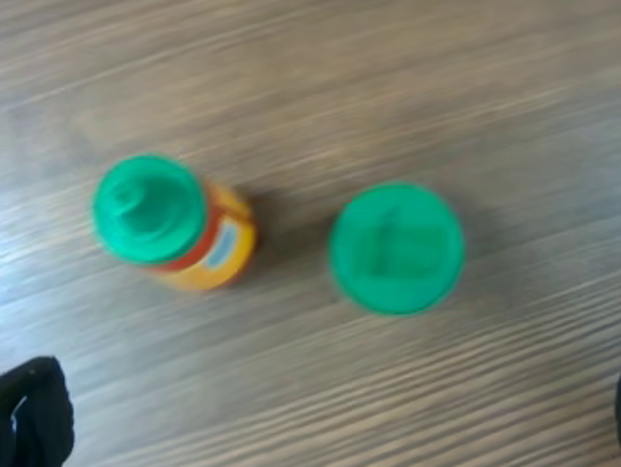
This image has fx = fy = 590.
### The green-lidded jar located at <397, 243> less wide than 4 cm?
no

